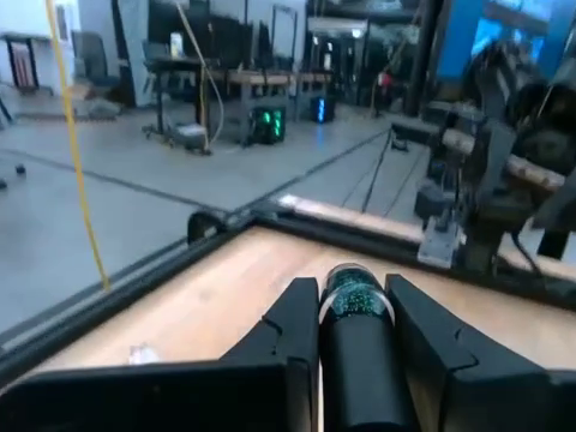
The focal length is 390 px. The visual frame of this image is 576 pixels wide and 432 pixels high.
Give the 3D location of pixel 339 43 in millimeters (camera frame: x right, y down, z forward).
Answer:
(723, -2413, 5420)

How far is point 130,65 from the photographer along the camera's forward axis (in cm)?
548.1

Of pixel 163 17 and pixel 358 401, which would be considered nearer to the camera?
pixel 358 401

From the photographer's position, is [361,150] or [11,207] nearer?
[11,207]

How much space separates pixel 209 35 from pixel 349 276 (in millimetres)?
4942

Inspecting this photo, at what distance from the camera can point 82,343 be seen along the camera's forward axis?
15.27 inches

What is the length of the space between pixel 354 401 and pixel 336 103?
19.484 ft

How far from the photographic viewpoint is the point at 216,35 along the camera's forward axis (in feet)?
14.96

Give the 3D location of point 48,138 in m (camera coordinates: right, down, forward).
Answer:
(-2.526, -0.819, 4.304)

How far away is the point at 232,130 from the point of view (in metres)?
5.16

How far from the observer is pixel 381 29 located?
5.37 meters

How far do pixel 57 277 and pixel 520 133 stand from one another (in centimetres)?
218.5

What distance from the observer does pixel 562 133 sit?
0.31 metres

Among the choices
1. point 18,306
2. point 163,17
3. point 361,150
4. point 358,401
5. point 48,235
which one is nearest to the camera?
point 358,401

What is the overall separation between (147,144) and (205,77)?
102.7cm

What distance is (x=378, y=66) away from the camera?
5.54 m

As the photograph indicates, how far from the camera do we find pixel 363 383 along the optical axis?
69 millimetres

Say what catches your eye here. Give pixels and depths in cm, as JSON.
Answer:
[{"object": "green-glitter nail polish bottle", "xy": [353, 309], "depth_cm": 8.7}]
